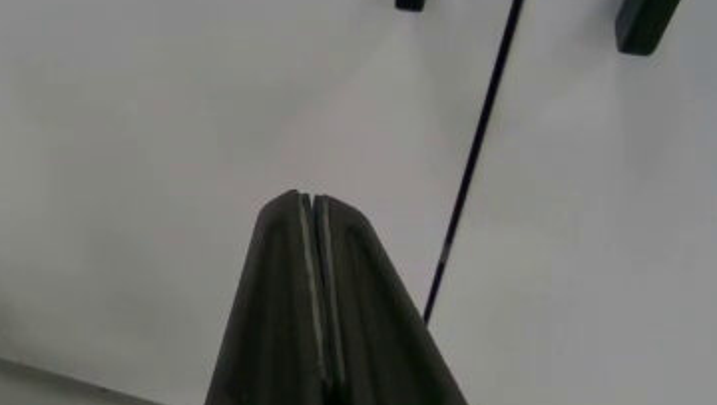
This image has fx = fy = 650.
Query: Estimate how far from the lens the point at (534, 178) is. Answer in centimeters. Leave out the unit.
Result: 30.3
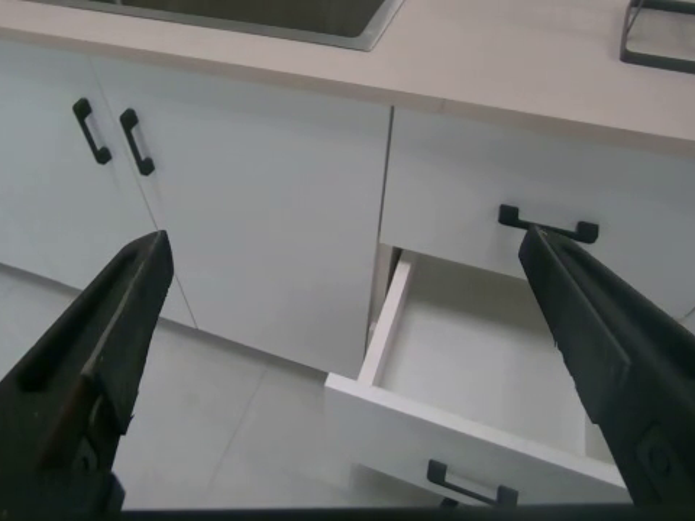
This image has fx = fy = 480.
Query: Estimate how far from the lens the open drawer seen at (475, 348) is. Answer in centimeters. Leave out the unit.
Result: 75.0
